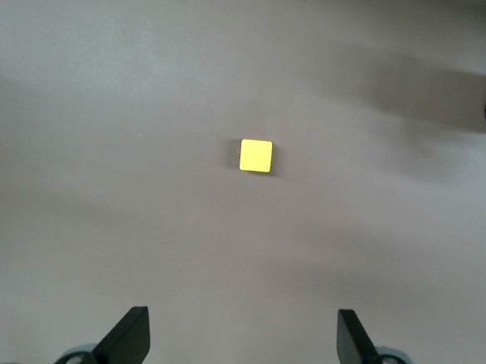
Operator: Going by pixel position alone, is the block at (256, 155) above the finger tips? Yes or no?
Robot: yes
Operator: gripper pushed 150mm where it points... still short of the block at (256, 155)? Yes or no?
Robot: yes
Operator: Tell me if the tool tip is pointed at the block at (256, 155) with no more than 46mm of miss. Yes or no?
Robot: no
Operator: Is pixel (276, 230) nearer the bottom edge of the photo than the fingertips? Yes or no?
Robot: no
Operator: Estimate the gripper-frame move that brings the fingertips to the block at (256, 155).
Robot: left by 3mm, up by 90mm, forward by 372mm
